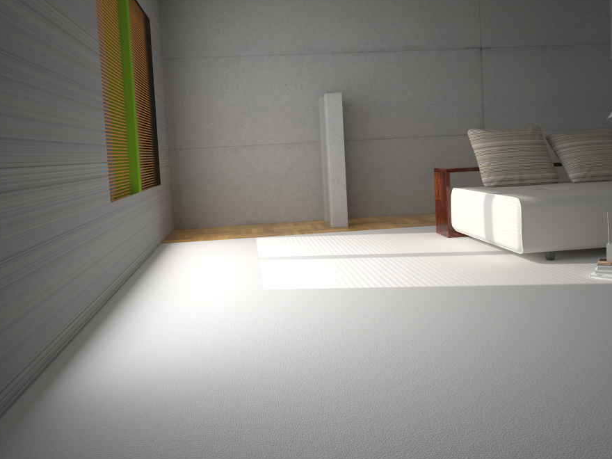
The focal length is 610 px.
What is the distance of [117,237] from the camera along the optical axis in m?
4.74

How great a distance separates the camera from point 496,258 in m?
5.13

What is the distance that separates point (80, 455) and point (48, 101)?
1867 millimetres

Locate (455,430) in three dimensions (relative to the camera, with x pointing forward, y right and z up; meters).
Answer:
(2.12, 0.51, -0.68)

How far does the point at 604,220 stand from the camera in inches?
190

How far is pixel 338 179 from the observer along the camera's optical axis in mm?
7640

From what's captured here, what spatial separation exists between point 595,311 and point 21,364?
292 cm

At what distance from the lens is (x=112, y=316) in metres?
3.92

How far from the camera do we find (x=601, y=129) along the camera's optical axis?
8.91 metres

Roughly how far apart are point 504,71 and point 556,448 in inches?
299

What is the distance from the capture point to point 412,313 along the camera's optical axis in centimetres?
360

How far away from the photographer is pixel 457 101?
340 inches

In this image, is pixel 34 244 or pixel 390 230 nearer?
pixel 34 244

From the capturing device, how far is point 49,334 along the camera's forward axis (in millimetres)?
3053

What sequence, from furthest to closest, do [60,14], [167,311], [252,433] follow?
[167,311], [60,14], [252,433]

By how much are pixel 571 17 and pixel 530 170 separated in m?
3.95

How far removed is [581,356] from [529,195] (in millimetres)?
2414

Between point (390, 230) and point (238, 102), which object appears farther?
point (238, 102)

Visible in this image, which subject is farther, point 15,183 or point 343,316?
point 343,316

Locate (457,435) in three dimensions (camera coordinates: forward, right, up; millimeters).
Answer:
(2085, 505, -683)

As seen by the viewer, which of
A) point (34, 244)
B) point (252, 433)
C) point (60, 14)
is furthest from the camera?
point (60, 14)

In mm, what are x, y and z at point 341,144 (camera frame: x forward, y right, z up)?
(7590, 437, 1060)

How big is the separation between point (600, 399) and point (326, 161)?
615cm
